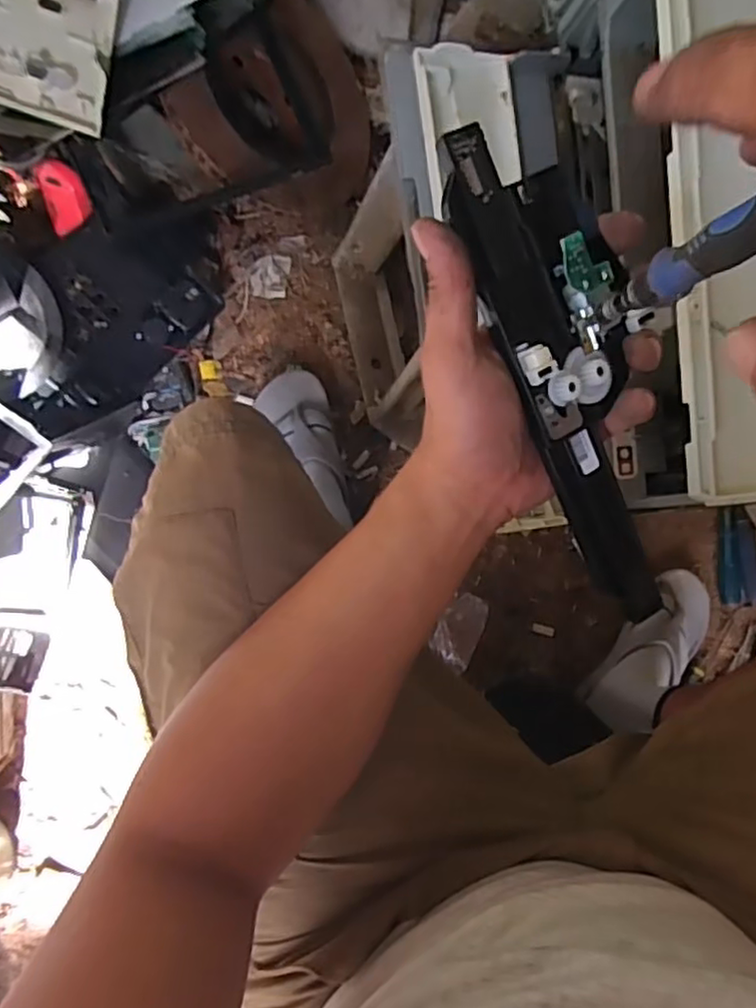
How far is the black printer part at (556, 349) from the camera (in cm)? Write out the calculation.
Opposite edges: (463, 125), (659, 610)
True size: about 23.7 cm
Apparent size = sqrt((659 - 463)^2 + (610 - 125)^2) = 523 px
Focal length: about 650 px
Distance from the camera = focal length * true size / apparent size = 650 * 23.7 / 523 = 29.5 cm
